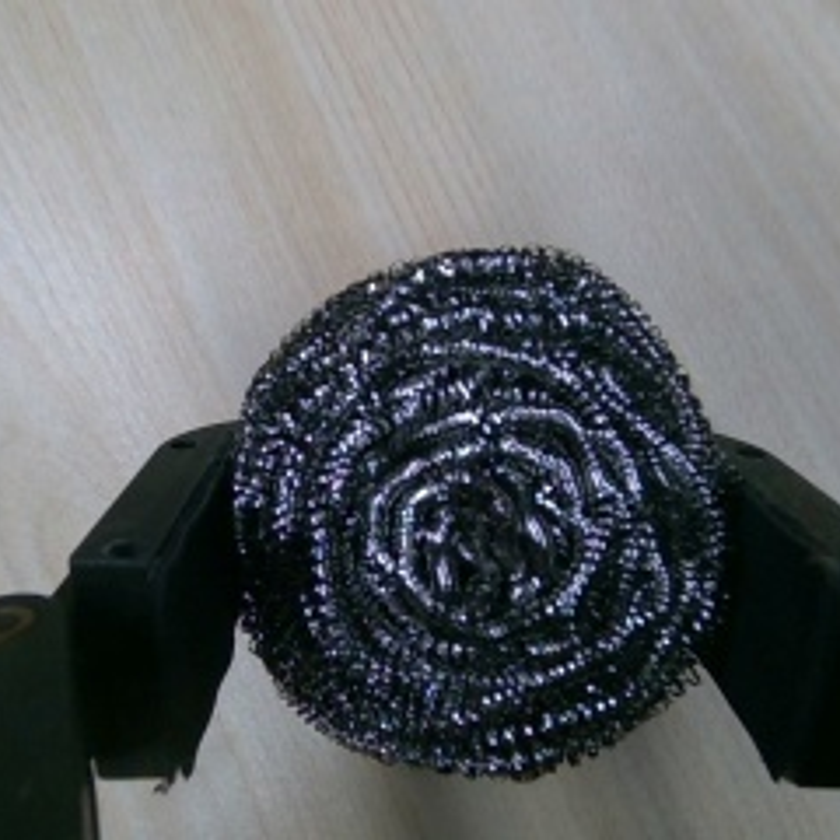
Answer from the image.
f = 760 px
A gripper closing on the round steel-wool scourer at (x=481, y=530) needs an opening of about 4.7 centimeters.
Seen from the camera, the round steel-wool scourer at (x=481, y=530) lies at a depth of 6.9 centimeters.
